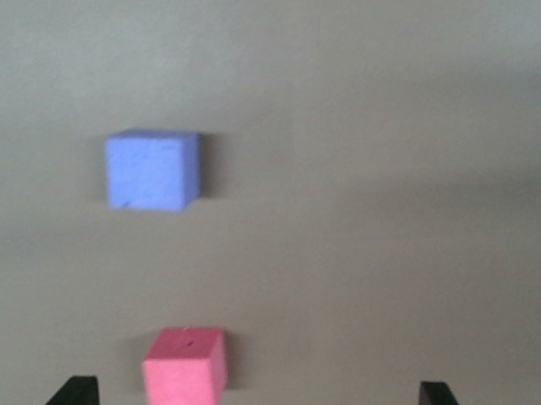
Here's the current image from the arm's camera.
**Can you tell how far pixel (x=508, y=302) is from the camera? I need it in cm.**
It's roughly 49.9 cm from the lens.

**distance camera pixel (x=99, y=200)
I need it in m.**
It's 0.513 m away.

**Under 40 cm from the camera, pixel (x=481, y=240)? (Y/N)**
N

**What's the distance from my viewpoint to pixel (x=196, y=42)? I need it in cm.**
Around 46.9 cm.

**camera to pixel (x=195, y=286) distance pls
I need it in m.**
Maybe 0.526 m.

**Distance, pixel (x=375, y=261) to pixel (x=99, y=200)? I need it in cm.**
Somewhere around 26.3 cm.

